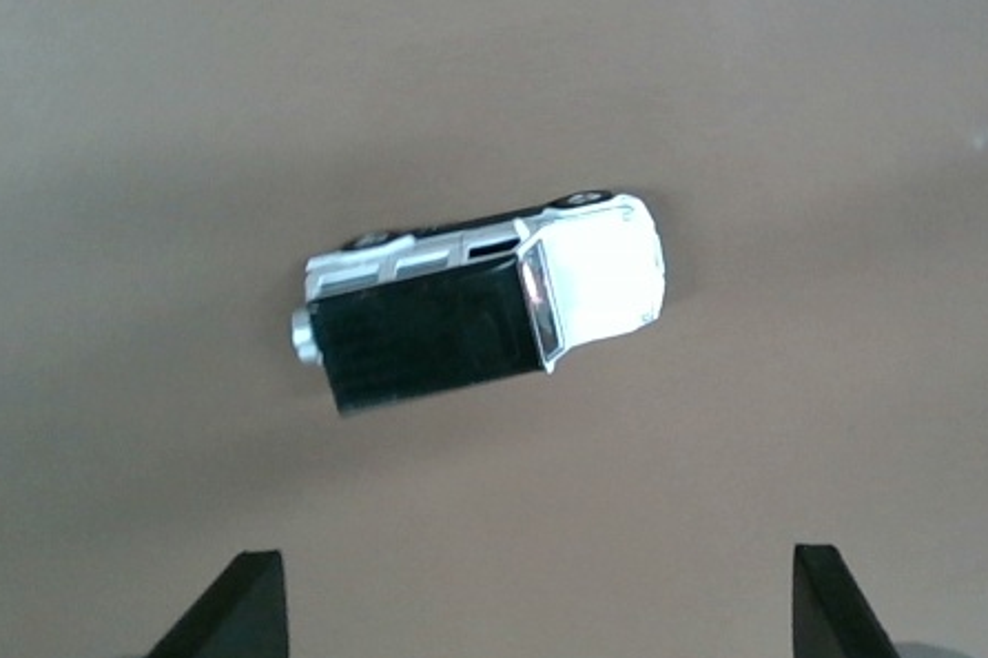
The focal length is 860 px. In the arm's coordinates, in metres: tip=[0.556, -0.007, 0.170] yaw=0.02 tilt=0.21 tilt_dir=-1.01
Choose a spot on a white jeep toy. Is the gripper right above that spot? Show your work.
White jeep toy: at (486, 309)
Spot straight below the gripper: (524, 323)
Offset right in the image ~ -0.013 m
Offset up in the image ~ 0.006 m
Image right, in the arm's axes = (cos(yaw), sin(yaw)) = (cos(0.02), sin(0.02)) = (1.000, 0.020)
Image up, in the arm's axes = (-sin(yaw), cos(yaw)) = (-0.020, 1.000)
Move = offset right * image right + offset up * image up = -0.013 * (1.000, 0.020) + 0.006 * (-0.020, 1.000) = (-0.013, 0.006) m
Target = tip + move = (0.556, -0.007) + (-0.013, 0.006) = (0.543, -0.001) m
Distance to move = sqrt((-0.013)**2 + 0.006**2) = 0.014 m
Lined up (within 0.02 m)? 0.014 < 0.02, so yes
